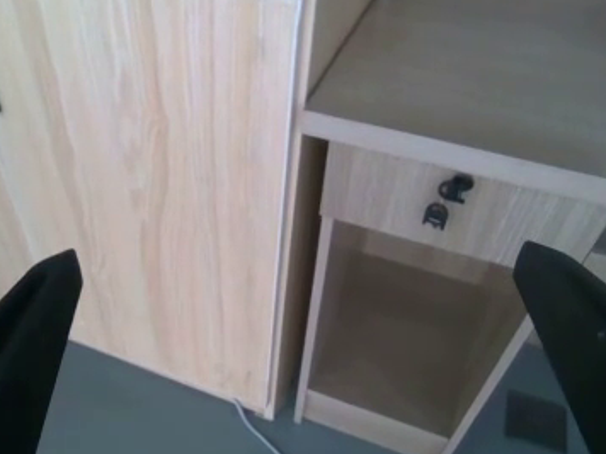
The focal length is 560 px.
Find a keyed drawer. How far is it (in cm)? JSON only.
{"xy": [382, 191], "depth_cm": 60.1}
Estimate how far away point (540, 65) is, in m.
0.625
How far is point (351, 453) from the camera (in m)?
1.011
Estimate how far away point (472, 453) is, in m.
1.014
